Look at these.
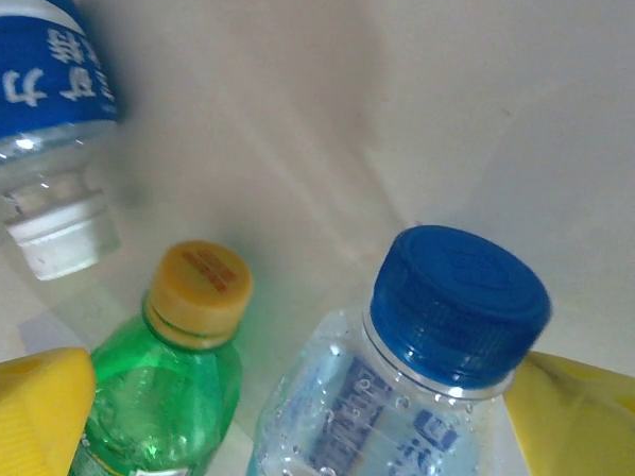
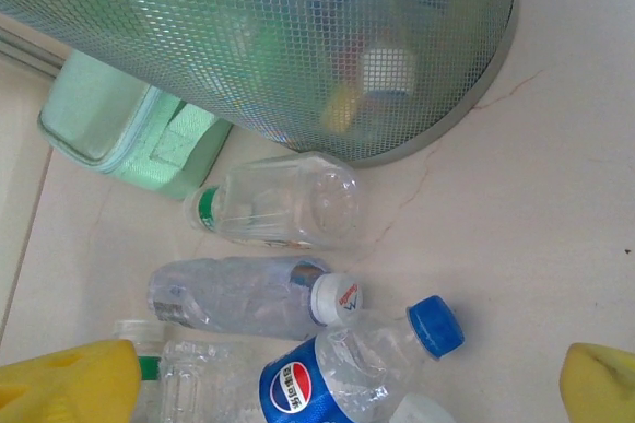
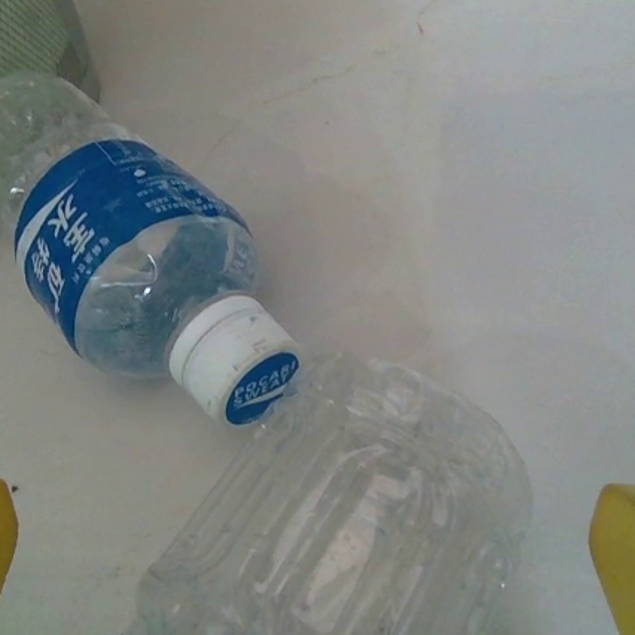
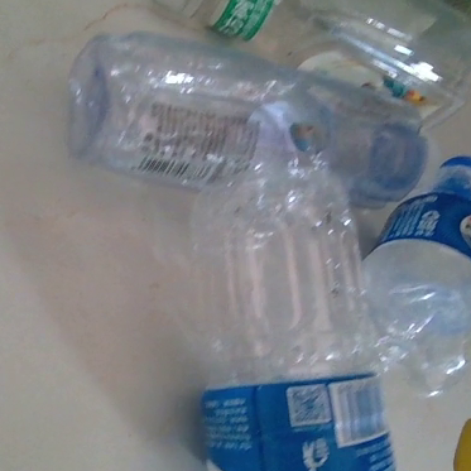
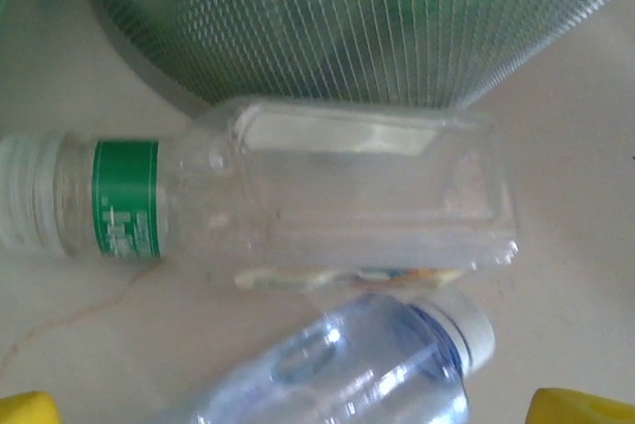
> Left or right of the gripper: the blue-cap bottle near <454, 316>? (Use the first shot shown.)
right
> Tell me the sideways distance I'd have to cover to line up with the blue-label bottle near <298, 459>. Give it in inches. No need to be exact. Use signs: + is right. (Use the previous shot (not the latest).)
+1
